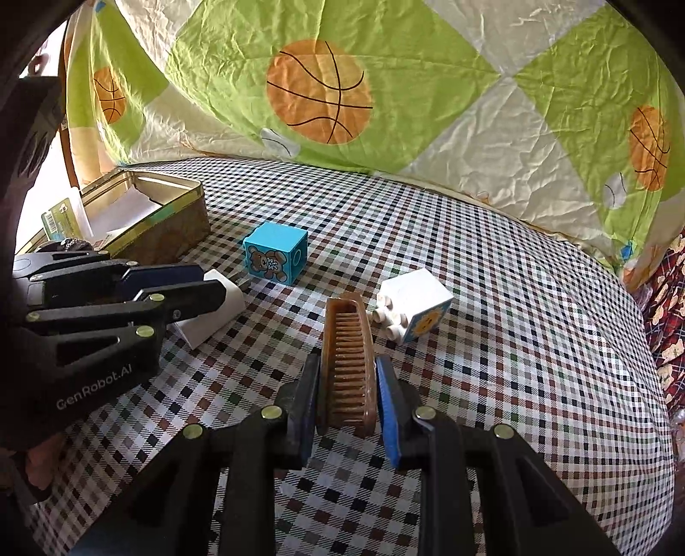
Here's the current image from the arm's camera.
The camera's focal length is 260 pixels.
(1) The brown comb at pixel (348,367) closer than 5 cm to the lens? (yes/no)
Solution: no
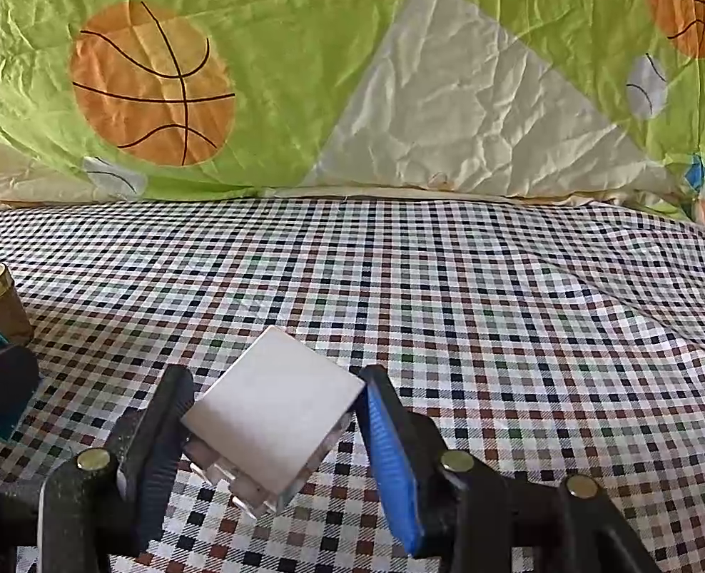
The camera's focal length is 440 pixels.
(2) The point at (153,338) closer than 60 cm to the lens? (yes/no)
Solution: yes
